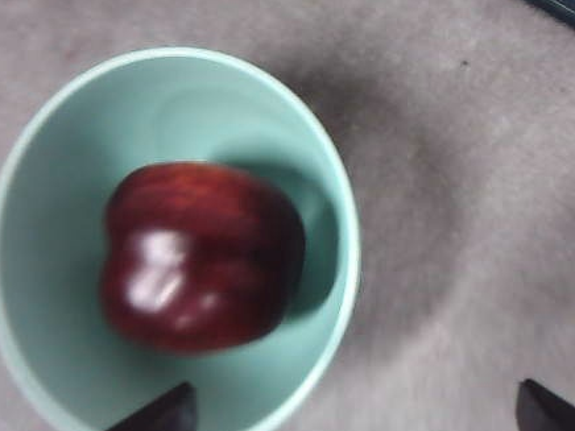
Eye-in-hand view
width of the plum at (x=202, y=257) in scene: 5.9 cm
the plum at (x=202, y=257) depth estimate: 17.2 cm
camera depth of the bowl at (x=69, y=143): 19.6 cm
